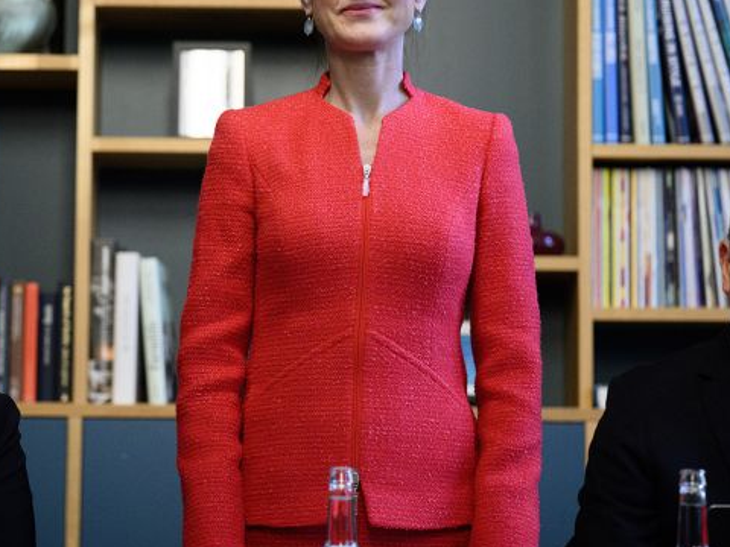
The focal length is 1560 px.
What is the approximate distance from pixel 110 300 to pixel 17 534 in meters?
1.09

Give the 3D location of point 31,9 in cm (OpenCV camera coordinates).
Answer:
(-68, -54, 315)

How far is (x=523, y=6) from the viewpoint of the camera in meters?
3.37

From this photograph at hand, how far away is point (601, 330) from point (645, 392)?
1.35 m

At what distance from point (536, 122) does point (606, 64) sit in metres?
0.24

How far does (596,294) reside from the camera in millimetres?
3175

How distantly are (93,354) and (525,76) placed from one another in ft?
3.60

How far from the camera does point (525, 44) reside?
11.1 feet

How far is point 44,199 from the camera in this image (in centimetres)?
333

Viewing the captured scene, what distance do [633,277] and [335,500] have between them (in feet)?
6.38

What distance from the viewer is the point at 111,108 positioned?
332 centimetres

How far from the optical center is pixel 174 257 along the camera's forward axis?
3309 millimetres

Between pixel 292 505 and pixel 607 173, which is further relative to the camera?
pixel 607 173

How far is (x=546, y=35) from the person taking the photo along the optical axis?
3.37m

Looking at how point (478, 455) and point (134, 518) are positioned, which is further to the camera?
point (134, 518)

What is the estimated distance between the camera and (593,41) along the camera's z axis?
10.4 ft

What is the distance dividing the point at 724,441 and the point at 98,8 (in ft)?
5.61

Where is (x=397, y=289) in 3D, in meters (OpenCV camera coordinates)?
(0.04, 0.02, 1.77)

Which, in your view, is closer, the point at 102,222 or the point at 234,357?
the point at 234,357

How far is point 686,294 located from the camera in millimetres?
3187

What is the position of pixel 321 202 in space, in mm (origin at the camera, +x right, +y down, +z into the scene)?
(-50, -81, 1786)
